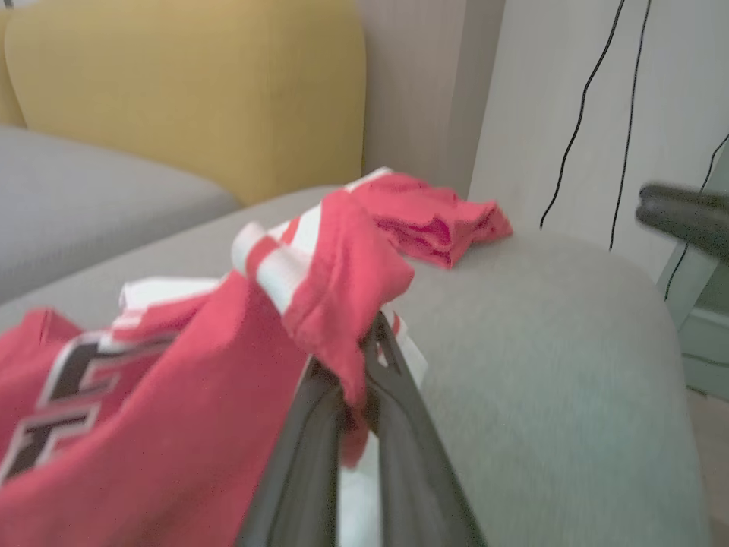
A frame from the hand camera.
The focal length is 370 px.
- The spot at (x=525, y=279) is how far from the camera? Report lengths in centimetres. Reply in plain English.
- It's roughly 34.8 cm from the lens.
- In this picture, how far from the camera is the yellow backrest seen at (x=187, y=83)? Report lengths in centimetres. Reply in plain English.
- About 68.1 cm from the camera.
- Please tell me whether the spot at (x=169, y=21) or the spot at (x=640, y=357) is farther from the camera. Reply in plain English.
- It would be the spot at (x=169, y=21).
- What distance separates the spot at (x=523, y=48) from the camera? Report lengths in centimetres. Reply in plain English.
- 84.8 cm.
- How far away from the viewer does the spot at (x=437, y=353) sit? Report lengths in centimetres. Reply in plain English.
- The depth is 23.9 cm.
